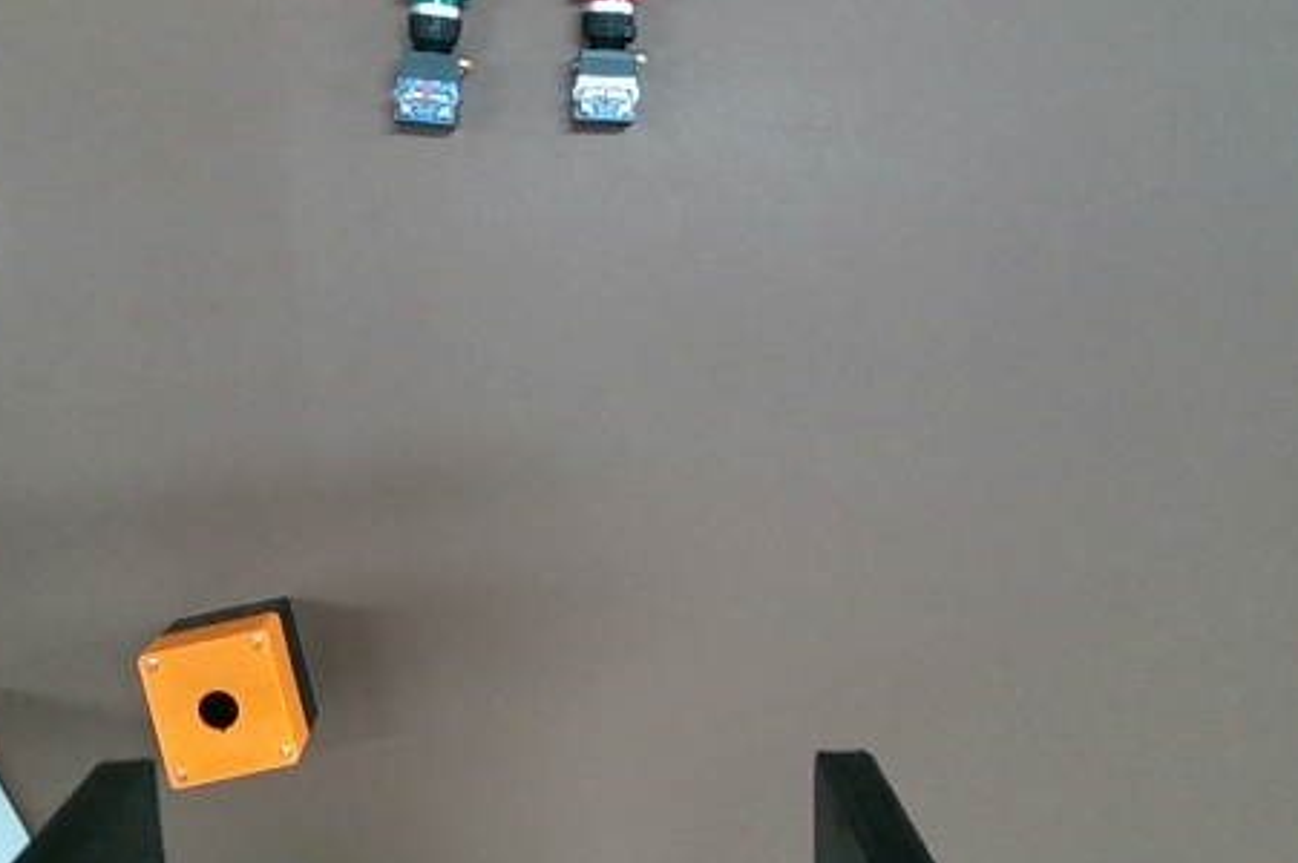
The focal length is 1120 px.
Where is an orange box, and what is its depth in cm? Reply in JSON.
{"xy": [225, 680], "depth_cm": 60.4}
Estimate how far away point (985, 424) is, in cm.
67.2
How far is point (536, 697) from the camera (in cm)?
67.8
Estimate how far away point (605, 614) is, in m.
0.675
